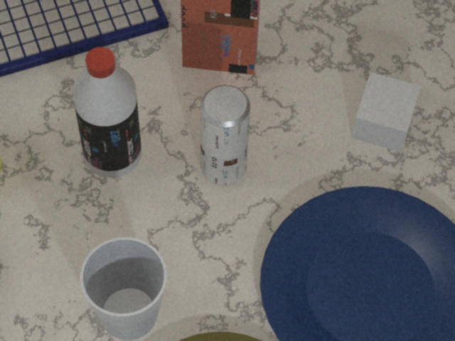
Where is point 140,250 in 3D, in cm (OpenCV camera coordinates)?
(-9.0, 8.2, 120.3)

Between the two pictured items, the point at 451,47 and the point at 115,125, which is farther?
the point at 451,47

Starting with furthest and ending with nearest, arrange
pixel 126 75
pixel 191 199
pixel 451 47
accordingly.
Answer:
1. pixel 451 47
2. pixel 191 199
3. pixel 126 75

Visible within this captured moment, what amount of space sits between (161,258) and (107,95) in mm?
180

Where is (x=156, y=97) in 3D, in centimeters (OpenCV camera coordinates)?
(-8.4, -8.7, 139.4)

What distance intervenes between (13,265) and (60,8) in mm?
342

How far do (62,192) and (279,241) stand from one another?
0.832ft

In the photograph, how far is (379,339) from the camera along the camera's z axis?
1242 mm

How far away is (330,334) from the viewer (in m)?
1.244

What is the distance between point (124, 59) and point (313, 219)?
31.5 centimetres

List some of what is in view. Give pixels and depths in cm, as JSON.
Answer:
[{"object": "bottle", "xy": [107, 115], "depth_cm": 122.5}, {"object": "can", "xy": [224, 134], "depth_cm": 123.5}]

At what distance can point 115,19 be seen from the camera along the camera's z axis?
1429 mm

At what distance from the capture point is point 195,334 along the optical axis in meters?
1.228

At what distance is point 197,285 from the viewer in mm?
1274

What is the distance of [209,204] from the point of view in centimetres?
132.4

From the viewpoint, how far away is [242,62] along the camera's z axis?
1.391 meters

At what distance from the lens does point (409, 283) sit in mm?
1275

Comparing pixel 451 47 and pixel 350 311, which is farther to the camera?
pixel 451 47
